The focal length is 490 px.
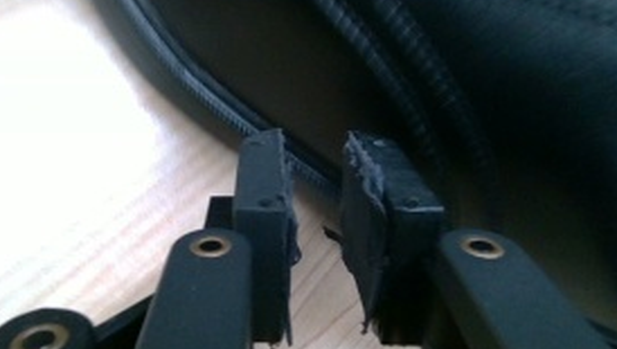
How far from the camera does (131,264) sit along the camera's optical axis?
12.6 centimetres

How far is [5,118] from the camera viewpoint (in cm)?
12.0

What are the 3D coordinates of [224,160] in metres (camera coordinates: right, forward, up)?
(-0.026, 0.146, 0.004)

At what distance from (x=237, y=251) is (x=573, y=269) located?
0.246 feet

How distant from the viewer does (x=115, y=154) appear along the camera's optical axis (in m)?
0.131

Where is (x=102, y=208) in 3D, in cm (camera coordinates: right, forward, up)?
(-5.5, 12.6, -0.9)

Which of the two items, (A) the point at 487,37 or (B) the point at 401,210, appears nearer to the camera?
(B) the point at 401,210

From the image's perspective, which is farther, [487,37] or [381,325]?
[487,37]

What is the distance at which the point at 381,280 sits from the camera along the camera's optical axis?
0.272 ft

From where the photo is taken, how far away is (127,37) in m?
0.141

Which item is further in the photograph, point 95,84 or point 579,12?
point 95,84

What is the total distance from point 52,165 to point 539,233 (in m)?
0.117

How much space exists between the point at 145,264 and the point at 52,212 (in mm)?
27

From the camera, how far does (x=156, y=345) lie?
0.054m

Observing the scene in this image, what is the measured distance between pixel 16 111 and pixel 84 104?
0.017m

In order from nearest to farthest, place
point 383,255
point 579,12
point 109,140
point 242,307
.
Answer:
point 242,307 < point 383,255 < point 579,12 < point 109,140

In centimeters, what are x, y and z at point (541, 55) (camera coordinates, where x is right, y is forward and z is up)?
(4.8, 10.5, 2.5)

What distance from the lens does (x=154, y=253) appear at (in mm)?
130

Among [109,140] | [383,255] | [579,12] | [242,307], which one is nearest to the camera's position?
[242,307]

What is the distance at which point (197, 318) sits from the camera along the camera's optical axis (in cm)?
5.9

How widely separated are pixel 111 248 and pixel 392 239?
79 millimetres

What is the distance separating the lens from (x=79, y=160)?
126 millimetres

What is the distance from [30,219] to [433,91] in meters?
0.101
